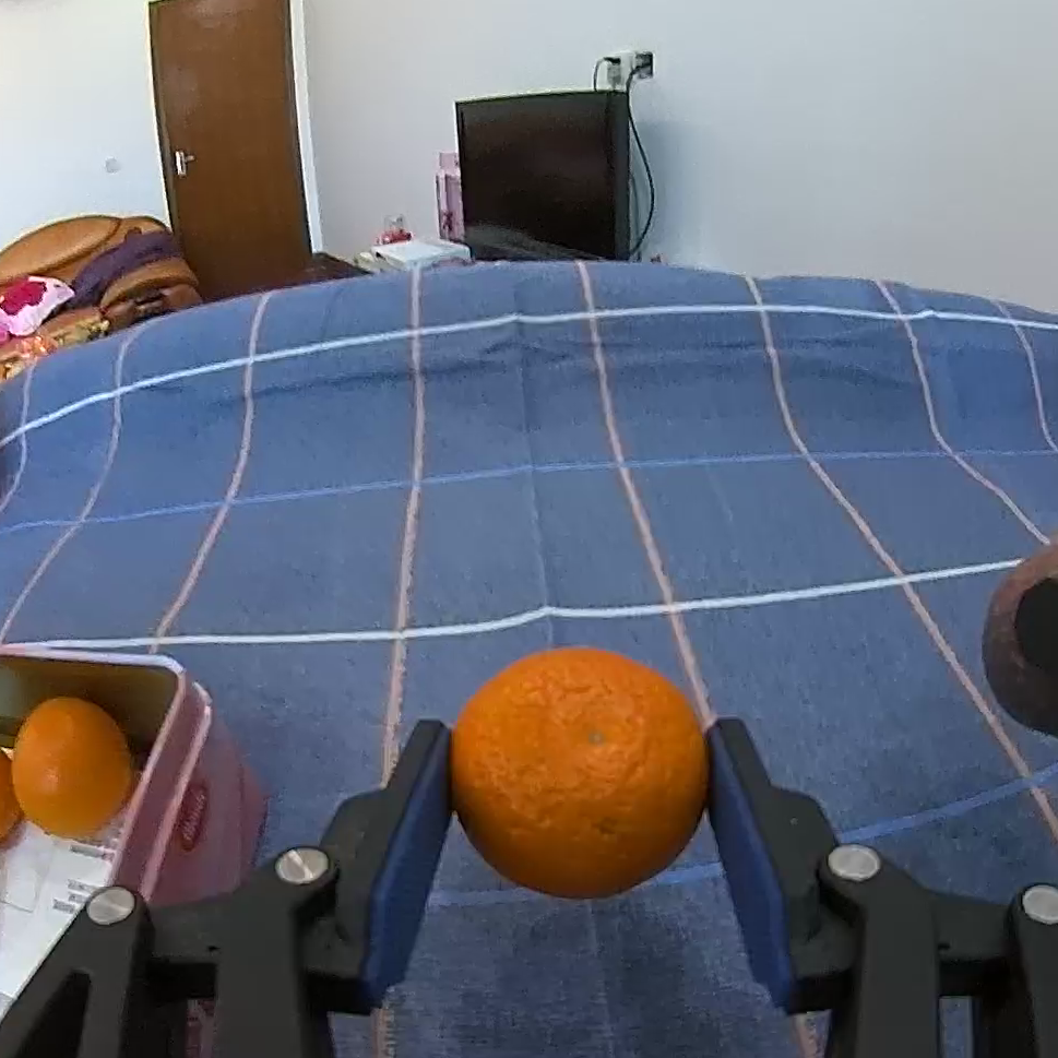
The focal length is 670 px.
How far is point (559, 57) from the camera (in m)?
1.456
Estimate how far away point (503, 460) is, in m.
0.286
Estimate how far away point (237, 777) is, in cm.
14.3
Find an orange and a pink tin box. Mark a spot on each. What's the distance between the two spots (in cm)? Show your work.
Orange: at (575, 749), depth ≈ 10.1 cm
Pink tin box: at (193, 819), depth ≈ 11.9 cm
Gap in the image plane ≈ 8.6 cm
Depth gap = 11.9 − 10.1 = 1.8 cm
Distance = √(gap in the image plane² + depth gap²) = √(8.6² + 1.8²) = 8.8 cm
